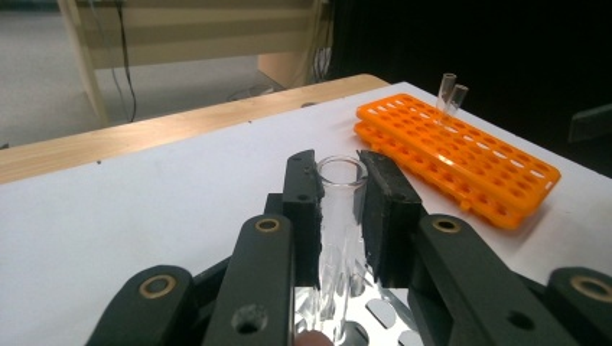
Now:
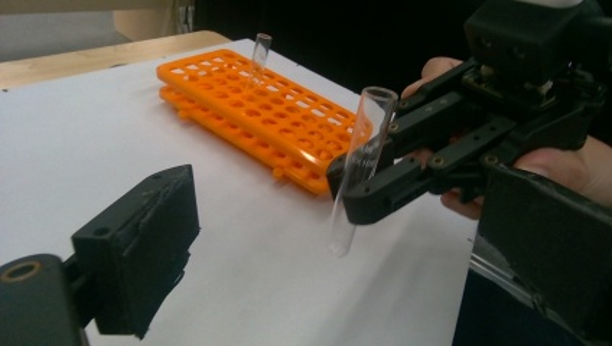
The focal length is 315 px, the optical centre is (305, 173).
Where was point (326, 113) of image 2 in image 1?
[507, 155]
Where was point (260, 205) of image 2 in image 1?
hidden
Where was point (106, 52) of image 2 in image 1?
[296, 93]
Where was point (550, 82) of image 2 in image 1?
out of view
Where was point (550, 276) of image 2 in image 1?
on the gripper
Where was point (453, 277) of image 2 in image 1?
out of view
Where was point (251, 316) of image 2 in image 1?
hidden
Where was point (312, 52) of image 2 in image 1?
hidden
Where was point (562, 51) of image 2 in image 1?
out of view
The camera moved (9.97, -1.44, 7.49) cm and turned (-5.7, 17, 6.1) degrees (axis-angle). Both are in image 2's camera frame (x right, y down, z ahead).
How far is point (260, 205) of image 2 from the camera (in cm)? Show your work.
In image 1: hidden, so can't triangulate
Estimated depth ≈ 30.4 cm
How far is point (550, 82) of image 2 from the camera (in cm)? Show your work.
In image 1: out of view, so can't triangulate
Estimated depth ≈ 14.9 cm
